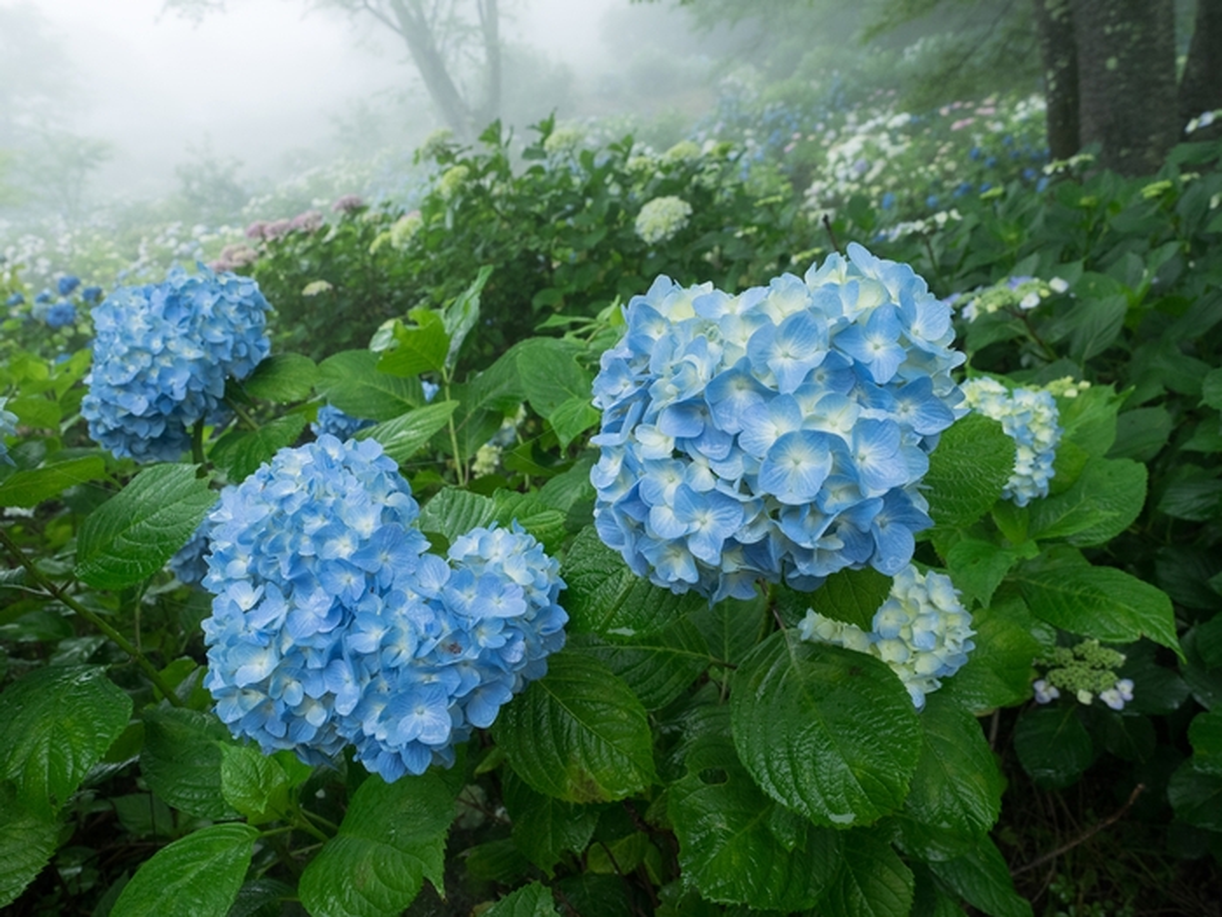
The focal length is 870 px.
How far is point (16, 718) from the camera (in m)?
0.494
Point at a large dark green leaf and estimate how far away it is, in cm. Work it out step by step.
Location: (824, 730)
Edges: (749, 657), (901, 804)
Apparent size = √((901 − 749)² + (804 − 657)²) = 211 px
Actual size ≈ 9.4 cm
Distance = focal length × actual size ÷ apparent size = 870 × 9.4 ÷ 211 = 38.8 cm
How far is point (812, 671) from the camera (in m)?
0.406
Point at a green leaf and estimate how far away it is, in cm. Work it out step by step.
Location: (742, 830)
Edges: (686, 750), (802, 909)
Apparent size = √((802 − 686)² + (909 − 750)²) = 197 px
Actual size ≈ 9.9 cm
Distance = focal length × actual size ÷ apparent size = 870 × 9.9 ÷ 197 = 43.7 cm
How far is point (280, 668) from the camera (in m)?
0.402
